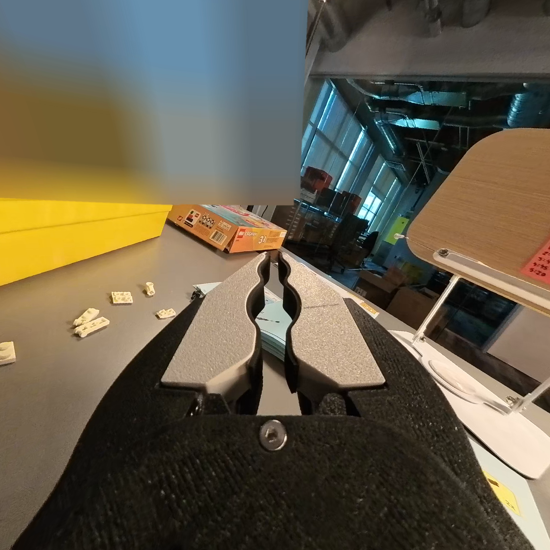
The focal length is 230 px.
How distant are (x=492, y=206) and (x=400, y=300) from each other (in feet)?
8.300

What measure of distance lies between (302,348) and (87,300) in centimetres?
23.0

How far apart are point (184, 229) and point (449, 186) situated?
50.8 centimetres

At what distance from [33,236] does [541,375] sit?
4.418 m

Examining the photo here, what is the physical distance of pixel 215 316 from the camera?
87 mm

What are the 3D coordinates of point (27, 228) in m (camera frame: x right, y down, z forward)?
(-0.202, -0.038, 0.188)

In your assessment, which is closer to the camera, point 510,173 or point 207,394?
point 207,394

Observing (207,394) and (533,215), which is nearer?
(207,394)

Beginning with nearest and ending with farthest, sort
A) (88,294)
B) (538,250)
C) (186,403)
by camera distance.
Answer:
(186,403), (88,294), (538,250)

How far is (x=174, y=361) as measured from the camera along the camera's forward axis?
70mm

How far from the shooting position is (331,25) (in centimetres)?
259.3

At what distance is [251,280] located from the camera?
10.7 centimetres

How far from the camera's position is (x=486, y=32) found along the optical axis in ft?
6.586

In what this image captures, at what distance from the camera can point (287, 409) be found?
0.192m

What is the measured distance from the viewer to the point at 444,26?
219.6 cm

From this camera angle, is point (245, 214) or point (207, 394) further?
point (245, 214)

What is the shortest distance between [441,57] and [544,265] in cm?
311.4

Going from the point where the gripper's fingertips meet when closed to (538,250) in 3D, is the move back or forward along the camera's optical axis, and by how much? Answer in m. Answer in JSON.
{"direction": "forward", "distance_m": 0.137}

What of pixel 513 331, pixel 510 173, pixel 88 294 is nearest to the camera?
pixel 88 294

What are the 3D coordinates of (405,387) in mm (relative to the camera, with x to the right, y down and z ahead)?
(36, 31, 63)

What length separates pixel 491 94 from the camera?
8.609 feet

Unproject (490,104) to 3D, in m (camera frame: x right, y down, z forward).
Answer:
(2.817, -2.236, 3.020)

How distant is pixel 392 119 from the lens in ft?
13.079

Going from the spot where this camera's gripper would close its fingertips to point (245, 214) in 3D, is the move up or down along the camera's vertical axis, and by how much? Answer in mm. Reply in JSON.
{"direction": "up", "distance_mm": 149}

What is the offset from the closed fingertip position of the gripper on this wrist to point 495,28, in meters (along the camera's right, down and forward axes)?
(1.886, -2.094, 1.818)

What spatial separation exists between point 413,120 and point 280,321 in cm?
491.2

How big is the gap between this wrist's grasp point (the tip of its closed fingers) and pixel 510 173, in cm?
41.0
